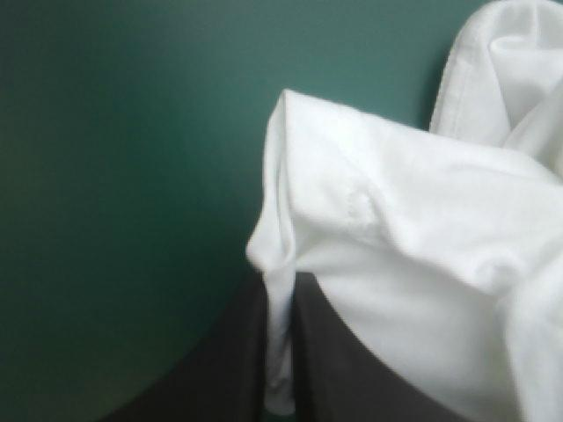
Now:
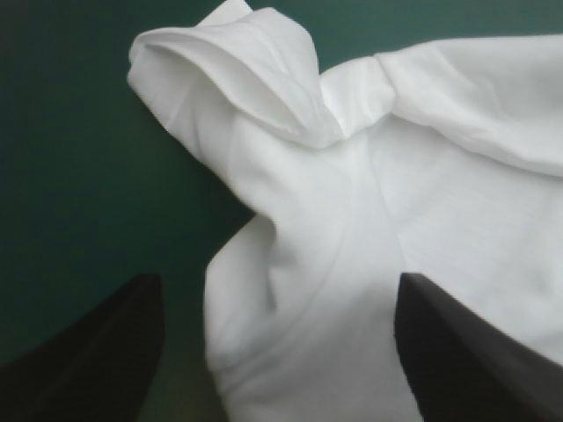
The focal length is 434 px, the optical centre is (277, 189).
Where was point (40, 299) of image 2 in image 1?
out of view
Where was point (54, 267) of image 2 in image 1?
out of view
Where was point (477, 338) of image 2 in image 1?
on the gripper
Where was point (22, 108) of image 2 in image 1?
out of view
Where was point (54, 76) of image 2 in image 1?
out of view
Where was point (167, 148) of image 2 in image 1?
out of view
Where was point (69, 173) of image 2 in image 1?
out of view
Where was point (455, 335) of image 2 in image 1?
on the gripper
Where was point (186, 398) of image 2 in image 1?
out of view
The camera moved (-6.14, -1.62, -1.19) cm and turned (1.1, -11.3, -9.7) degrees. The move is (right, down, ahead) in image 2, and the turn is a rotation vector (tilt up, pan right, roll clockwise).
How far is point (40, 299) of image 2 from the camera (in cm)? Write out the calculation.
Same point in image 1: out of view, so can't triangulate
Estimated depth ≈ 20.4 cm
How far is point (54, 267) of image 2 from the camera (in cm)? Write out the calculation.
Same point in image 1: out of view, so can't triangulate
Estimated depth ≈ 20.6 cm
